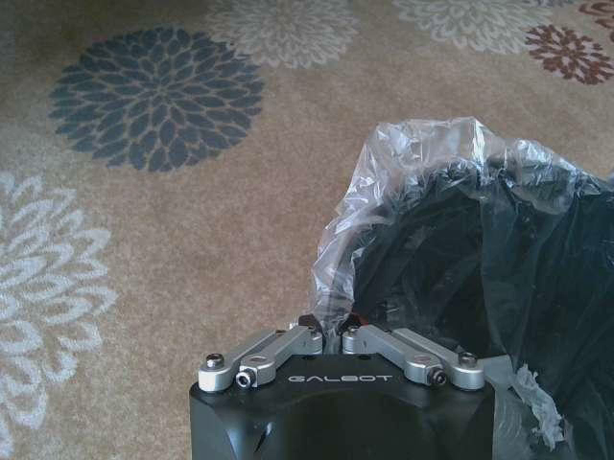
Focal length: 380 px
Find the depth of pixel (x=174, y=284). 52.1 centimeters.
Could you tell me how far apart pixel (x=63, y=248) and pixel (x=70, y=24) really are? 51.3 centimeters.
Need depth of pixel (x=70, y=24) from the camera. 75.2 centimeters.
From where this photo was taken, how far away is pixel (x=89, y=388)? 44.9 centimeters.
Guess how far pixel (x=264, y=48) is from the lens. 77.9 centimeters.
